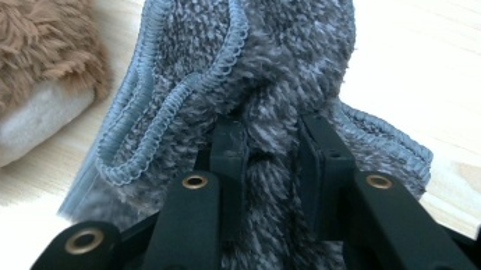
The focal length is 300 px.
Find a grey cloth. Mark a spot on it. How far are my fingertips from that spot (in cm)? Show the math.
Where the fingertips would meet: at (266, 131), depth: about 11.2 cm
Grey cloth: at (268, 36), depth: about 9.4 cm
Forward = object depth - fingertip depth = 9.4 - 11.2 = -1.8 cm
Right of the fingertips: about -0.1 cm
Down from the fingertips: about -3.1 cm
Distance = sqrt(forward^2 + right^2 + down^2) = sqrt((-1.8)^2 + (-0.1)^2 + (-3.1)^2) = 3.6 cm
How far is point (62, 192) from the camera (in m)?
0.137
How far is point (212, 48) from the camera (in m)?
0.093
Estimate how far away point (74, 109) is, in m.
0.138
